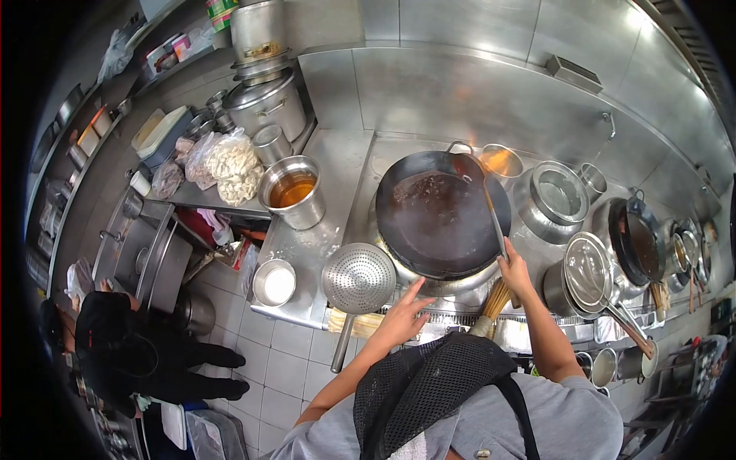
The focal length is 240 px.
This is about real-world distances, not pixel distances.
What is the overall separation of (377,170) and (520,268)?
29.58 inches

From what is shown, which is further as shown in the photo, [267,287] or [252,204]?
[252,204]

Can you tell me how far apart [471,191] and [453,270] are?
0.313m

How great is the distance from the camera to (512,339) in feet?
1.902

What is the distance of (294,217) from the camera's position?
0.789 meters

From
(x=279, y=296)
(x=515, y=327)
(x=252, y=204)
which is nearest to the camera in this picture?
(x=515, y=327)

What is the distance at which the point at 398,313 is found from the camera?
493mm

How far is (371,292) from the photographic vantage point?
782 millimetres

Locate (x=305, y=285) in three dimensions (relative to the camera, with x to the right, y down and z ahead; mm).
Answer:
(-291, 204, 761)

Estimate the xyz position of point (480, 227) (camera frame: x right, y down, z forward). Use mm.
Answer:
(298, 4, 736)

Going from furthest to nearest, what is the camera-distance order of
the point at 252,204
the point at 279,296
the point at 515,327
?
1. the point at 252,204
2. the point at 279,296
3. the point at 515,327

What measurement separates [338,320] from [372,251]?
253 millimetres

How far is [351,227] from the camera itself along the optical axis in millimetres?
932

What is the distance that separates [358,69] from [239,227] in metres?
1.330

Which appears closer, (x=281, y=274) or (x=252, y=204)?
(x=281, y=274)

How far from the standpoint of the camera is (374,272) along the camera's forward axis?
79.7 cm

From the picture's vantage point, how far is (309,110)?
1.027m

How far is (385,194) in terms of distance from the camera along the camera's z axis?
76.3 cm

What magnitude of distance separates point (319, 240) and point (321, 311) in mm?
260

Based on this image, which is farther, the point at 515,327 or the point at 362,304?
the point at 362,304

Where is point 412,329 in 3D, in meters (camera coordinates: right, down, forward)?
(0.051, 0.228, 0.487)

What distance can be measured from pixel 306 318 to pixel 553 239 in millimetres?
990

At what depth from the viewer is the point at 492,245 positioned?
67.2cm
